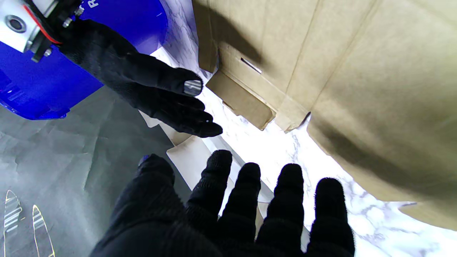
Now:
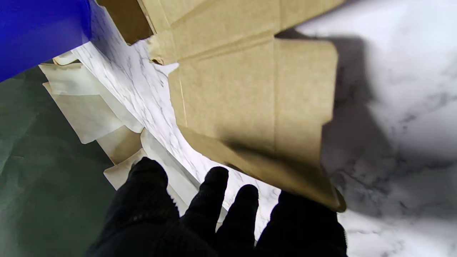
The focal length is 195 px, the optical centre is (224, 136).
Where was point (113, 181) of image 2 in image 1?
[174, 160]
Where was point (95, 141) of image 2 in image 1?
[158, 125]
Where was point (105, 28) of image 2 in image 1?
[179, 39]
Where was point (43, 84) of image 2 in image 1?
hidden
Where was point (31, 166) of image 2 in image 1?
[114, 146]
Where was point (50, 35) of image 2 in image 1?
[139, 49]
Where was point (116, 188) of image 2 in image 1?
[177, 166]
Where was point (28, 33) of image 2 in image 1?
hidden
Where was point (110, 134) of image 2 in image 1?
hidden
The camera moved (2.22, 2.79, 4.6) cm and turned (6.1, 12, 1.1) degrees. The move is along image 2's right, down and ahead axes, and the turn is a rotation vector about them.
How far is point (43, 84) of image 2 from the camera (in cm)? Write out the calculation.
Same point in image 1: hidden, so can't triangulate
Estimated depth ≈ 72.9 cm
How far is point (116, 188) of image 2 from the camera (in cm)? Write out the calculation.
Same point in image 1: (177, 166)
Lens distortion: small
With the camera's turn undone = (177, 166) rotated by (-6.1, -12, -1.1) degrees = (130, 192)
Parallax in x = 130 − 116 = 14 px
Pixels from centre = 130 − 224 = -94 px
Depth = (focal length × move right − pixels from centre × move ahead) ÷ parallax = (195 × 2.22 − (-94) × 4.6) ÷ 14 = (432.9 − (-432.4)) ÷ 14 = 865.3 ÷ 14 = 61.8 cm
